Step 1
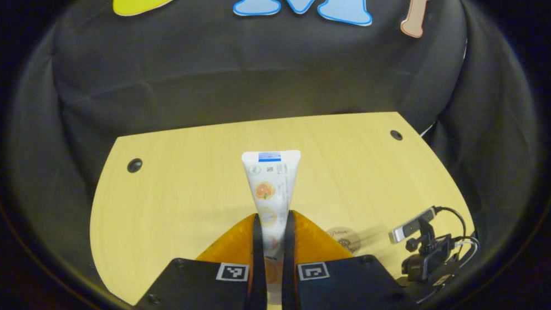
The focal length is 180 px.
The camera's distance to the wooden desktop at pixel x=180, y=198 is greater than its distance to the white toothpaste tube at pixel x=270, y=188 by twenty-five centimetres.
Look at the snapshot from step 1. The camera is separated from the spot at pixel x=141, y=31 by twenty-three centimetres.
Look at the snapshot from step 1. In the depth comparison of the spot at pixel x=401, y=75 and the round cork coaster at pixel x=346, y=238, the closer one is the round cork coaster at pixel x=346, y=238.
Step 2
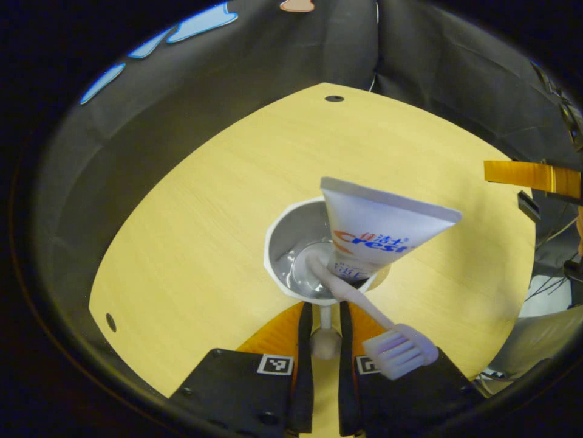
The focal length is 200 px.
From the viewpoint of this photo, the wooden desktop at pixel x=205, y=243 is twenty-seven centimetres away.
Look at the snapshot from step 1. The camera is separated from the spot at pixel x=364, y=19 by twenty-nine centimetres.
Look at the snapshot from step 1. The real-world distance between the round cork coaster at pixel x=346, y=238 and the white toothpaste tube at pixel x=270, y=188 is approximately thirty-two centimetres.
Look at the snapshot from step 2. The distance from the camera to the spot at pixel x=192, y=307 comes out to twenty-two centimetres.
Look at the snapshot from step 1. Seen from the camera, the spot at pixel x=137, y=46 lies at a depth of twenty-six centimetres.
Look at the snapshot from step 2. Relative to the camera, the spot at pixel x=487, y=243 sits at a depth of nineteen centimetres.
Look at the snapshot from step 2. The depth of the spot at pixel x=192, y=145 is thirty-eight centimetres.
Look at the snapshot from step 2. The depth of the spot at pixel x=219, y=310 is twenty-two centimetres.
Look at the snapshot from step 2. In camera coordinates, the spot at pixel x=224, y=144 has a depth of thirty-eight centimetres.
